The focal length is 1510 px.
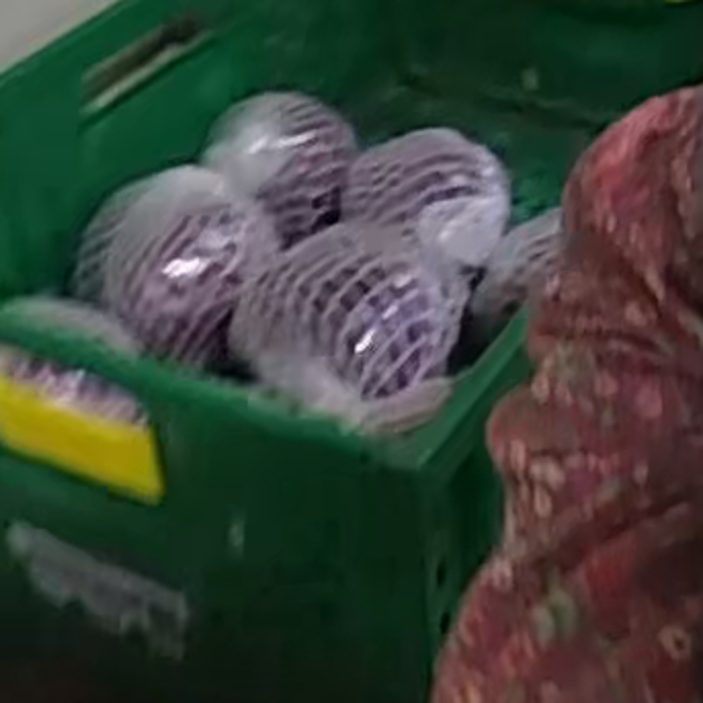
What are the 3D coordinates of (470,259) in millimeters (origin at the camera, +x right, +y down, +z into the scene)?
(74, -57, 935)

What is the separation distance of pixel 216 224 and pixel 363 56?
12.99 inches

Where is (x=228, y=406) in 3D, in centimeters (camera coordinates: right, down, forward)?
(-5.1, 2.3, 63.5)

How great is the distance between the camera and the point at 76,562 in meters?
0.781

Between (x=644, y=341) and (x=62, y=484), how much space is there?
16.56 inches

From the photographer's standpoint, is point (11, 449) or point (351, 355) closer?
point (11, 449)

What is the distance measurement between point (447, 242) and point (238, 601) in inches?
11.72

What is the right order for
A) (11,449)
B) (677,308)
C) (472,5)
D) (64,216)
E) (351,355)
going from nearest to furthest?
1. (677,308)
2. (11,449)
3. (351,355)
4. (64,216)
5. (472,5)

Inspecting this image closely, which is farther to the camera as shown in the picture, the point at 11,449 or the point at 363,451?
the point at 11,449

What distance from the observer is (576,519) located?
0.367 m

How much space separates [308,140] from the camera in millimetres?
995

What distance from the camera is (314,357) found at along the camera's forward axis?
0.834m

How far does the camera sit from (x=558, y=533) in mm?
369

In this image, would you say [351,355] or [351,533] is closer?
[351,533]

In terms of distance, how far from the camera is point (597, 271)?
397 millimetres

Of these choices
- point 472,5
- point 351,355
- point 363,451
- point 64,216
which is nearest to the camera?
point 363,451

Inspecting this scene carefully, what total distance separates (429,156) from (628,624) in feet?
2.085

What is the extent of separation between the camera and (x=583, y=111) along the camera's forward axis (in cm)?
115.5

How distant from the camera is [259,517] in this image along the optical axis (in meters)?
0.670

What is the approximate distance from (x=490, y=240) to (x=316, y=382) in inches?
6.94

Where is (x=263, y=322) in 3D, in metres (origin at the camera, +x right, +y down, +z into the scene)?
(-0.048, -0.016, 0.844)

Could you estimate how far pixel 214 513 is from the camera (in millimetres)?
688

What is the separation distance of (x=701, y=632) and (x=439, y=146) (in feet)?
2.121
